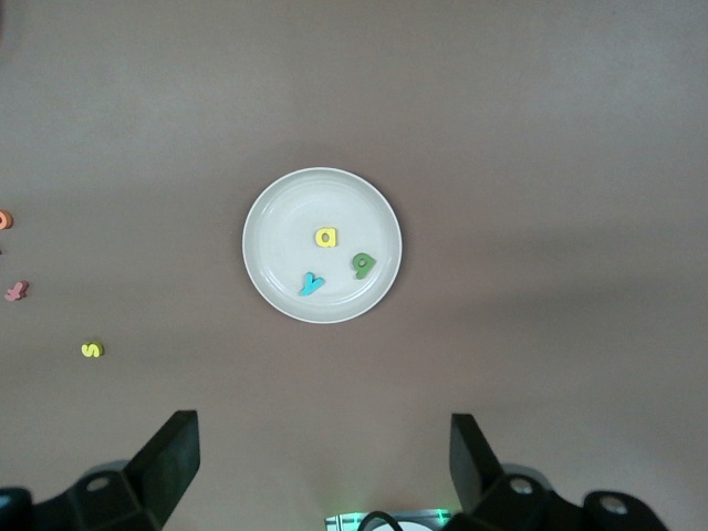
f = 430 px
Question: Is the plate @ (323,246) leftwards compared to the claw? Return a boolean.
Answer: True

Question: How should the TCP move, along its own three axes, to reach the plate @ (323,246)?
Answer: Left by 2.8 cm; up by 4.2 cm; forward by 39.4 cm

